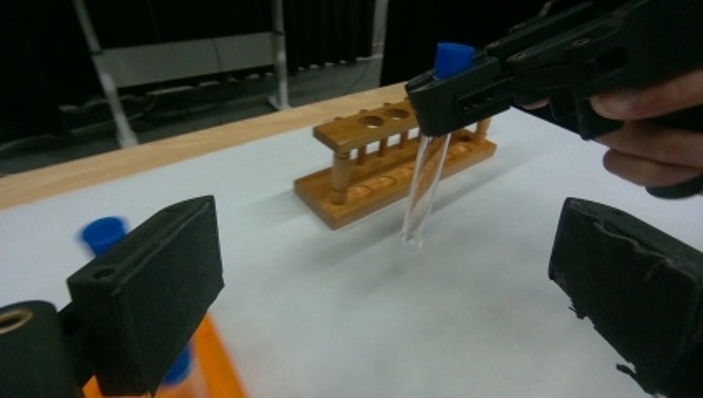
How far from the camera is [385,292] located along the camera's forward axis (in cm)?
26.7

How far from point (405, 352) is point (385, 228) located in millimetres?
118

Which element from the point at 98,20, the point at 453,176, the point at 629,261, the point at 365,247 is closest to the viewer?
the point at 629,261

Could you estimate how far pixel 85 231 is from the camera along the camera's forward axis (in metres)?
0.139

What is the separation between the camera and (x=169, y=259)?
68 mm

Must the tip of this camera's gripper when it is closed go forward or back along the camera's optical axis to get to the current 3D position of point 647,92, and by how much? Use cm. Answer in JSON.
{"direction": "forward", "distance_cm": 2.1}

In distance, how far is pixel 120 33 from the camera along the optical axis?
5.133 feet

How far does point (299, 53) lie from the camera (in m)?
2.371

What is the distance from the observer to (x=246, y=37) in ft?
5.508

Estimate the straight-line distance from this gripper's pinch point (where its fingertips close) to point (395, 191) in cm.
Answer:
23.6

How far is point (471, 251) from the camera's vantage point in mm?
307

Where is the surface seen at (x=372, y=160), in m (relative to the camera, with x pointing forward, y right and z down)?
(0.385, 0.022, -0.042)

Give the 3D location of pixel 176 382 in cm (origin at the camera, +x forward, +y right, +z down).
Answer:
(16.0, -7.8, 8.2)

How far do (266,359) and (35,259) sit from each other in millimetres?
201

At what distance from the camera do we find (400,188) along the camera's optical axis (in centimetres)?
35.0

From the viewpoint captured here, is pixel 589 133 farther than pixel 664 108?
Yes

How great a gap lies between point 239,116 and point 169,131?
0.340m

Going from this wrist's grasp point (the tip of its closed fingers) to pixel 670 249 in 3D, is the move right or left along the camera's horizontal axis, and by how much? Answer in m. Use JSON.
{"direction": "right", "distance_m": 0.047}

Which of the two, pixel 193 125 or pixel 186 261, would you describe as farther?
pixel 193 125

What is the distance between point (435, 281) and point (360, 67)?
2.562 m

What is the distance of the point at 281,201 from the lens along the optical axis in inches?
13.56

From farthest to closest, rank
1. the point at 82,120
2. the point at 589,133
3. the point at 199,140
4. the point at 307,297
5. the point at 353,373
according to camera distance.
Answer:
the point at 82,120, the point at 199,140, the point at 307,297, the point at 353,373, the point at 589,133

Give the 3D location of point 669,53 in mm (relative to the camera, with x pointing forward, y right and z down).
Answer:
(124, 110, -50)

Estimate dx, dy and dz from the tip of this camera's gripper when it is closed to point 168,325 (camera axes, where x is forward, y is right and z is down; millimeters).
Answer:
(-45, -44, 17)

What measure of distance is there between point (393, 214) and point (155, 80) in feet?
5.241

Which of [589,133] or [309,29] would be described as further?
[309,29]

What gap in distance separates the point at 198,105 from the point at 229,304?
192.9 centimetres
